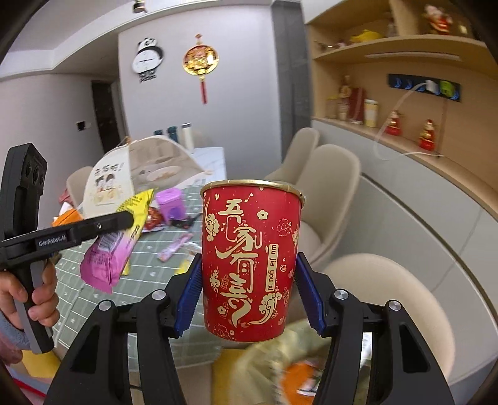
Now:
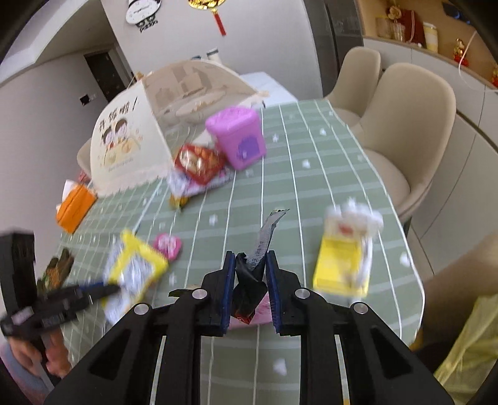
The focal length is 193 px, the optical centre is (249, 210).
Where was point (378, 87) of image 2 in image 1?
[305, 166]
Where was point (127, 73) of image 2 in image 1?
[121, 113]
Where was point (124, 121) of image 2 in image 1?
[113, 177]
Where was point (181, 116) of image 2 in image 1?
[148, 181]
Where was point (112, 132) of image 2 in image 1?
[103, 180]
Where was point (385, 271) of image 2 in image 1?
hidden
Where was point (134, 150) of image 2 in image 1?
[116, 198]
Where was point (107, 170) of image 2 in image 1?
[95, 205]
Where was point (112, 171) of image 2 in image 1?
[98, 207]
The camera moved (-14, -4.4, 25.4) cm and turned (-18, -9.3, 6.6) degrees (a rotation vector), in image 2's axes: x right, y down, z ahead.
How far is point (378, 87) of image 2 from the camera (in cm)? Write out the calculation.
Same point in image 1: (305, 166)
Lens distortion: too large to triangulate
Estimated depth ≈ 55.3 cm
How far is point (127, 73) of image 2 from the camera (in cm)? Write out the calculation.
Same point in image 1: (121, 113)
Lens distortion: too large to triangulate
Estimated depth ≈ 260.3 cm
